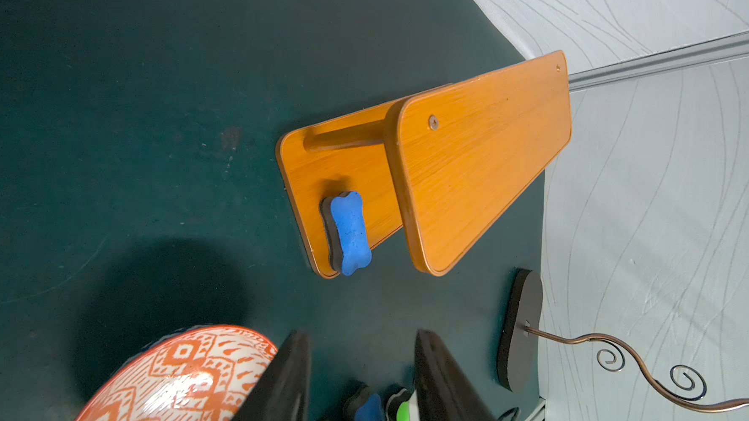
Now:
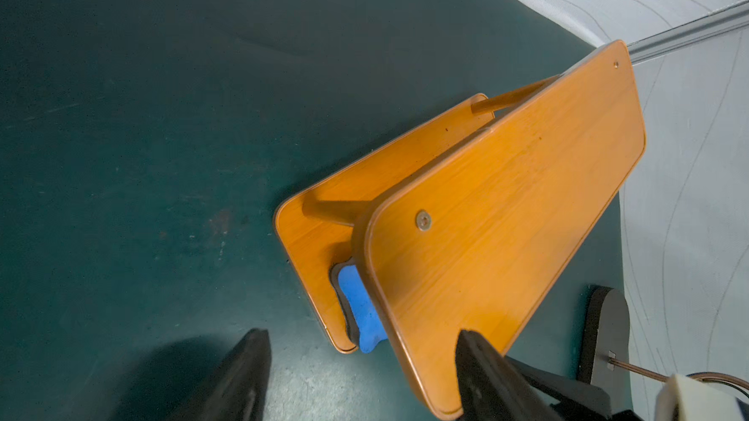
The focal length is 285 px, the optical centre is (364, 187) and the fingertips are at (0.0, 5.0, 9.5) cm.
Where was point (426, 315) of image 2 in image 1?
[427, 193]
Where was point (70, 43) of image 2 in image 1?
out of view
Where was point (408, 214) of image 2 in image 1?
[425, 114]
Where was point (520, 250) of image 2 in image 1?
[488, 175]
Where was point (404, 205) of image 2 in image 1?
[423, 106]
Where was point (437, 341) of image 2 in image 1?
[436, 215]
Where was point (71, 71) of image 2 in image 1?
out of view
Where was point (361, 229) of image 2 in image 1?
[395, 112]
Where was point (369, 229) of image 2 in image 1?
[401, 112]
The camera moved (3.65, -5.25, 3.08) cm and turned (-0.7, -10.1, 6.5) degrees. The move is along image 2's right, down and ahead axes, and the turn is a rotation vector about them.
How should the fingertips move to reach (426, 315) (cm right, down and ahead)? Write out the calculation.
In image 1: (427, 193)
Lens distortion: small
With the camera's turn undone = (427, 193) rotated by (0.7, 10.1, -6.5) degrees = (482, 179)
Parallax in y = 179 - 315 = -136 px
Pixels from centre = 179 - 187 = -8 px
Depth = (focal length * move down - pixels from centre * move ahead) / parallax = (285 * (-5.25) - (-8) * 3.08) / (-136) = (-1496.25 - (-24.64)) / (-136) = -1471.61 / (-136) = 10.8 cm
Right of the camera ~ 2.4 cm
Down from the camera ~ 4.6 cm
From the fingertips = (right, down, depth) - fingertips = (2.4, 4.6, 10.8) - (0.0, 5.0, 9.5) = (2.4, -0.4, 1.3) cm
Would closing now pinch that exact spot? maybe
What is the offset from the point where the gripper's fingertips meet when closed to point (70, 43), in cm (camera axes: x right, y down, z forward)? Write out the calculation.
In image 1: out of view, so can't triangulate
Depth by eye ~ 16.9 cm
Right of the camera ~ -17.5 cm
Down from the camera ~ -8.0 cm
From the fingertips = (right, down, depth) - fingertips = (-17.5, -8.0, 16.9) - (0.0, 5.0, 9.5) = (-17.5, -13.0, 7.4) cm
Would closing now pinch that exact spot? no
